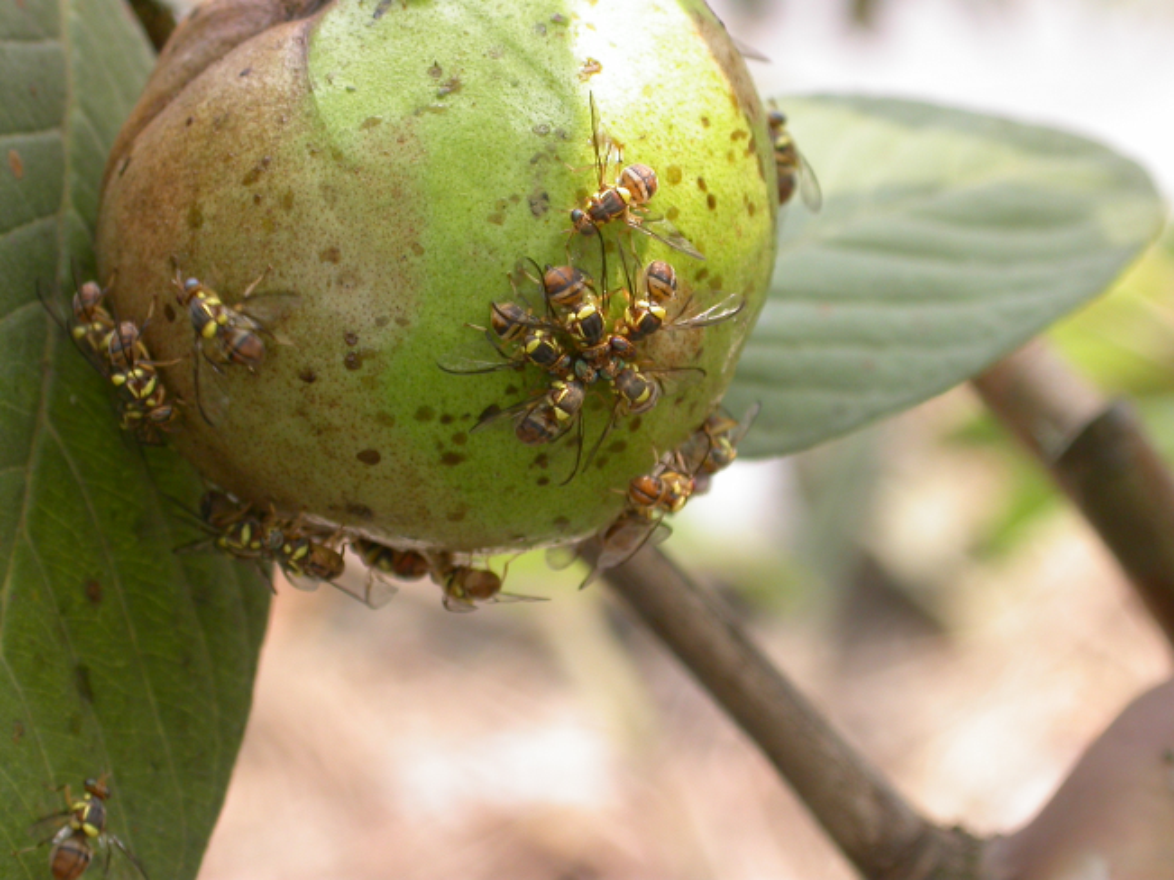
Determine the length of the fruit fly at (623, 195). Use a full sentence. Physically, the fruit fly at (623, 195) is about 0.5 in in length.
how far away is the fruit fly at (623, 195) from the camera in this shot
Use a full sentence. In camera coordinates, the fruit fly at (623, 195) has a depth of 4.9 in.
